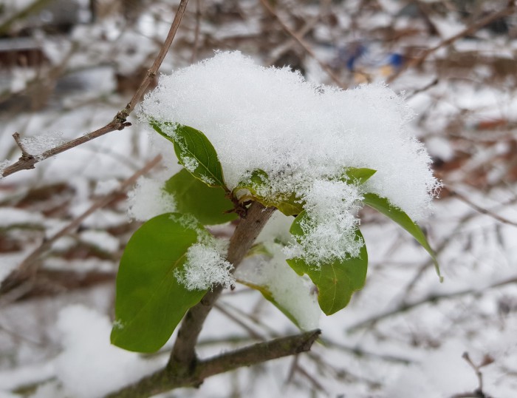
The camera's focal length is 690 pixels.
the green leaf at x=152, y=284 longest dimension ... 4 cm
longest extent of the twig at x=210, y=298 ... 6 cm
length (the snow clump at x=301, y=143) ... 8 cm
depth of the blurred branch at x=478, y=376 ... 26 cm
